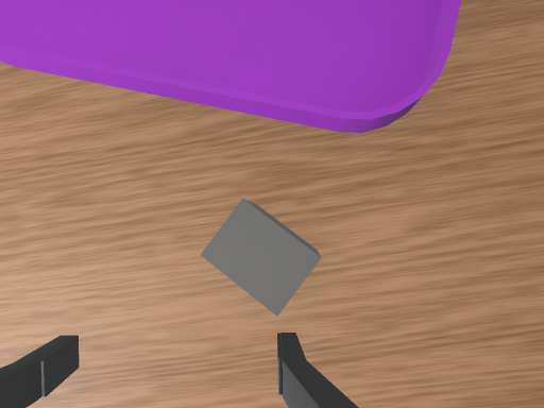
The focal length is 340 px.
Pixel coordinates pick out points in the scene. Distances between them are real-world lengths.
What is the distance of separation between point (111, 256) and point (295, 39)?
0.148 metres

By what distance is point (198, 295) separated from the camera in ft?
0.565

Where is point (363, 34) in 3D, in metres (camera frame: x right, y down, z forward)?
(0.046, -0.085, 0.170)

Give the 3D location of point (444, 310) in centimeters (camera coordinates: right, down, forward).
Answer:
(8.2, 5.1, 16.0)

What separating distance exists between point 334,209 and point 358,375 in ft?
0.264

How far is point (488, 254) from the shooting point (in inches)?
6.30

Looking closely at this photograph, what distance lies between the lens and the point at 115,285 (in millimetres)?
177

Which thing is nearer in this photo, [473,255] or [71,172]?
[473,255]

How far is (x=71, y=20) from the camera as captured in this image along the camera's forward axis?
0.609 feet

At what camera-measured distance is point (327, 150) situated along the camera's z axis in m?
0.171

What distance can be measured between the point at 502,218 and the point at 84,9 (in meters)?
0.243

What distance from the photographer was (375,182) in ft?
0.549

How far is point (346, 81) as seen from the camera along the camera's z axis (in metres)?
0.169

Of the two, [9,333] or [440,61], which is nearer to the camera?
[440,61]

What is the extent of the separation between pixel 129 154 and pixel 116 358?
107mm

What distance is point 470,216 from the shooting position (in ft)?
0.531
